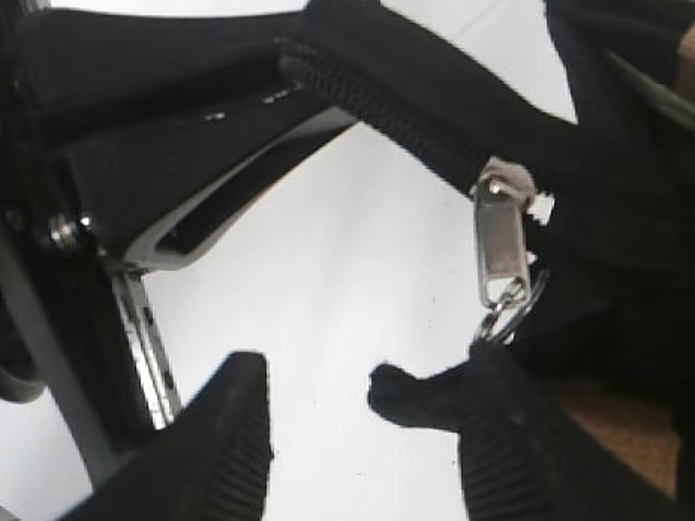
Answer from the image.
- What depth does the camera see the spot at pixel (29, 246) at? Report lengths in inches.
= 5.8
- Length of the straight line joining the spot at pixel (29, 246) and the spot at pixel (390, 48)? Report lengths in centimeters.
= 8.1
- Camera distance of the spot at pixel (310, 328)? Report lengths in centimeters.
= 38.4
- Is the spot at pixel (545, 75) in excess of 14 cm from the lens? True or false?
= true
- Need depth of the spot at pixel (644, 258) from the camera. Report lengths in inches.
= 5.2
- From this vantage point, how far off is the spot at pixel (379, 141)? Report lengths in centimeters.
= 37.1
